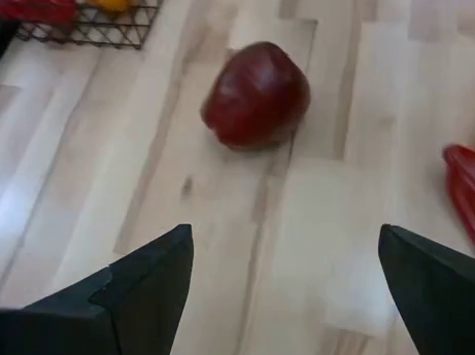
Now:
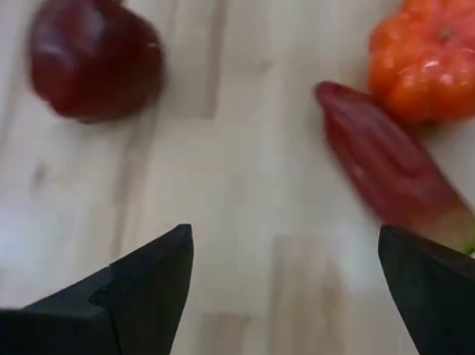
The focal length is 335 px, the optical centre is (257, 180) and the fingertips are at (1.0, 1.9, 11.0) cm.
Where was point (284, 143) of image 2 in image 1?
[406, 191]
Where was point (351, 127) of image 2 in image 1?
out of view
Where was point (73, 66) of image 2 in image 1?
[247, 106]
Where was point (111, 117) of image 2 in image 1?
[258, 148]
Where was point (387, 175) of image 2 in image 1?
out of view
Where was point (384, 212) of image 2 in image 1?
out of view
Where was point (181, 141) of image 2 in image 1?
[314, 176]
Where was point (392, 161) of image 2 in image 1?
out of view
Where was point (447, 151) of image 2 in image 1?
out of view
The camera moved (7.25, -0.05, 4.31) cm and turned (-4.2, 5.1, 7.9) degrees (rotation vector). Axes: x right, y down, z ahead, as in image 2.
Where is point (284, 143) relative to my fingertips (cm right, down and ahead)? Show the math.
Match in image 1: (406, 191)
Lens distortion: small
With the camera's turn undone = (406, 191) rotated by (4.2, -5.1, -7.9) degrees = (370, 149)
Shift in x = 370 − 284 = 86 px
Pixels from centre = 370 − 257 = 113 px
Depth = (focal length × move right − pixels from centre × move ahead) ÷ shift = (335 × 7.25 − 113 × 4.31) ÷ 86 = (2428.75 − 487.03) ÷ 86 = 1941.72 ÷ 86 = 22.6 cm
Right of the camera = (x − centre x) × depth ÷ focal length = (284 − 257) × 22.6 ÷ 335 = 1.8 cm
Down from the camera = (y − centre y) × depth ÷ focal length = (143 − 180) × 22.6 ÷ 335 = -2.5 cm
Offset = (right, down, depth) − fingertips = (1.8, -2.5, 22.6) − (1.0, 1.9, 11.0) = (0.8, -4.4, 11.6) cm
Between the fingers? no
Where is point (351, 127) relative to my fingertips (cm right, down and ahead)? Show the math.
Match in image 1: out of view, so can't triangulate
Estimated depth ≈ 19.1 cm
Right of the camera = (x − centre x) × depth ÷ focal length = (351 − 257) × 19.1 ÷ 335 = 5.4 cm
Down from the camera = (y − centre y) × depth ÷ focal length = (127 − 180) × 19.1 ÷ 335 = -3.0 cm
Offset = (right, down, depth) − fingertips = (5.4, -3.0, 19.1) − (1.0, 1.9, 11.0) = (4.4, -4.9, 8.1) cm
Between the fingers? no
